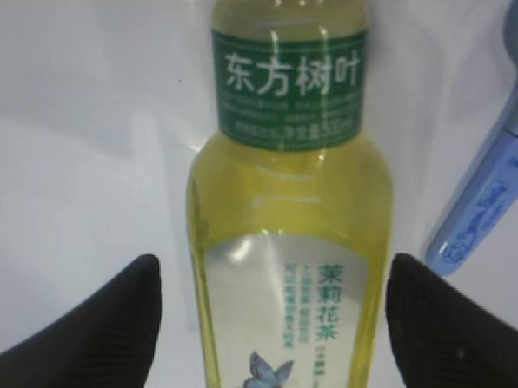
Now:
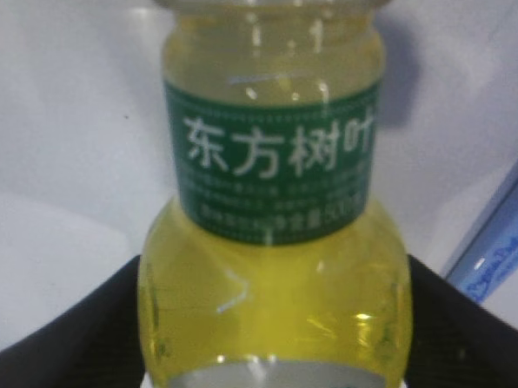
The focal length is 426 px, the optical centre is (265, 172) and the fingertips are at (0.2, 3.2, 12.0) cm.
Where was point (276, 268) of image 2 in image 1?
[286, 169]
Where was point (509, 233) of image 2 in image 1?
[490, 186]
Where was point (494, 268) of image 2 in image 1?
[479, 218]
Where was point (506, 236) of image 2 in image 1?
[487, 188]
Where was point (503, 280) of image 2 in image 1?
[488, 231]
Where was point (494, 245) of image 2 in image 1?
[477, 197]
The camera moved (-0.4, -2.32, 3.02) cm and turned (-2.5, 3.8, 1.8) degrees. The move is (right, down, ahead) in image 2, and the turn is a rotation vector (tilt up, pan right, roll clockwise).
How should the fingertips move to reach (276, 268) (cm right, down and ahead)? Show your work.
In image 1: (286, 169)
Lens distortion: small
Corrected for the turn = (286, 169) rotated by (2.5, -3.8, -1.8) degrees = (257, 150)
Disparity in y = 150 - 268 = -118 px
Pixels from centre = 150 - 172 = -22 px
Depth = (focal length * move down - pixels from centre * move ahead) / disparity = (426 * (-2.32) - (-22) * 3.02) / (-118) = (-988.32 - (-66.44)) / (-118) = -921.88 / (-118) = 7.8 cm
Right of the camera = (x - centre x) * depth / focal length = (276 - 265) * 7.8 / 426 = 0.2 cm
Down from the camera = (y - centre y) * depth / focal length = (268 - 172) * 7.8 / 426 = 1.8 cm
From the fingertips = (right, down, depth) - fingertips = (0.2, 1.8, 7.8) - (0.2, 3.2, 12.0) = (0.0, -1.4, -4.2) cm
If I closed now, would that point be between the fingertips? no
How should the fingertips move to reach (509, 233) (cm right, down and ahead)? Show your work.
In image 1: (490, 186)
Lens distortion: small
Corrected for the turn = (490, 186) rotated by (2.5, -3.8, -1.8) degrees = (455, 161)
Disparity in y = 161 - 233 = -72 px
Pixels from centre = 161 - 172 = -11 px
Depth = (focal length * move down - pixels from centre * move ahead) / disparity = (426 * (-2.32) - (-11) * 3.02) / (-72) = (-988.32 - (-33.22)) / (-72) = -955.1 / (-72) = 13.3 cm
Right of the camera = (x - centre x) * depth / focal length = (509 - 265) * 13.3 / 426 = 7.6 cm
Down from the camera = (y - centre y) * depth / focal length = (233 - 172) * 13.3 / 426 = 1.9 cm
From the fingertips = (right, down, depth) - fingertips = (7.6, 1.9, 13.3) - (0.2, 3.2, 12.0) = (7.4, -1.3, 1.3) cm
If I closed now, would that point be between the fingertips? no
